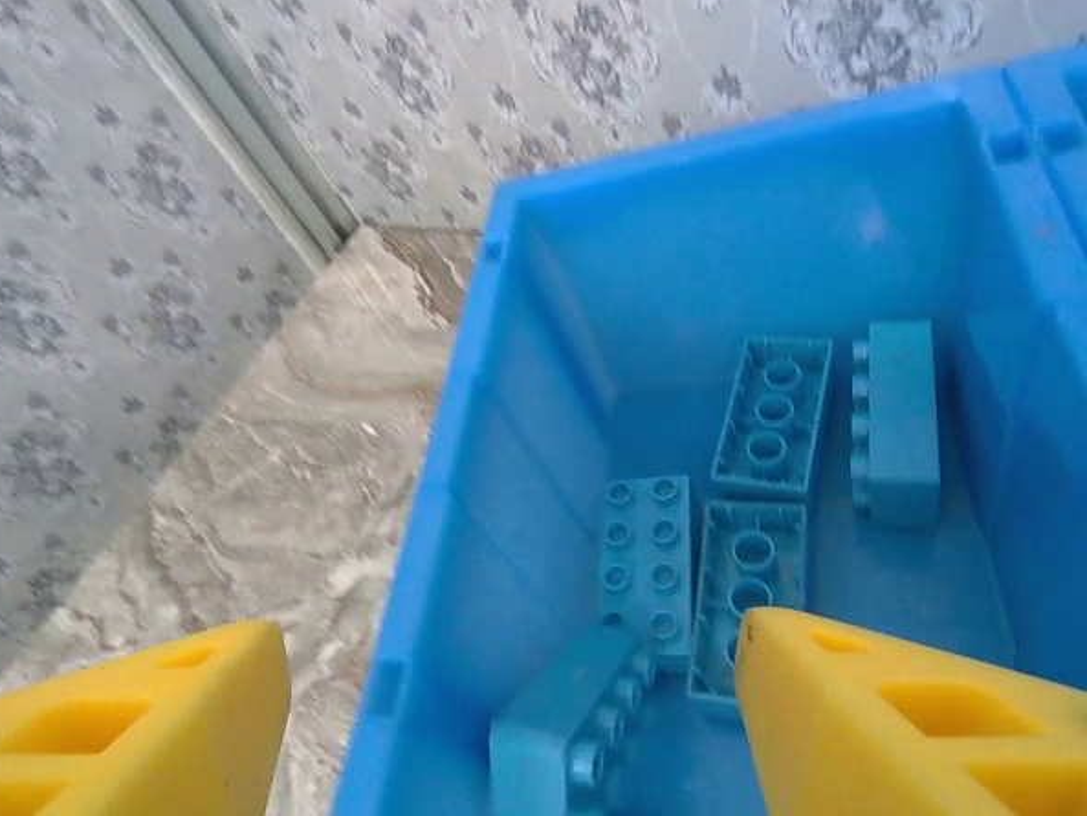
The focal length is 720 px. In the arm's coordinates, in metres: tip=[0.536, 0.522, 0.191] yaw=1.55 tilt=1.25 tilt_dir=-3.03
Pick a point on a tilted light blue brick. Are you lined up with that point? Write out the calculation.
Tilted light blue brick: pixel (578, 728)
Going straight down, the gripper lands: below the image
Offset right in the image ≈ -0.018 m
Offset up in the image ≈ 0.019 m
Image right, in the arm's axes = (cos(yaw), sin(yaw)) = (cos(1.55), sin(1.55)) = (0.021, 1.000)
Image up, in the arm's axes = (-sin(yaw), cos(yaw)) = (-1.000, 0.021)
Move = offset right × image right + offset up × image up = -0.018 × (0.021, 1.000) + 0.019 × (-1.000, 0.021) = (-0.019, -0.018) m
Target = tip + move = (0.536, 0.522) + (-0.019, -0.018) = (0.517, 0.504) m
Distance to move = √((-0.019)² + (-0.018)²) = 0.026 m
Lined up (within 0.02 m)? 0.026 ≥ 0.02, so no
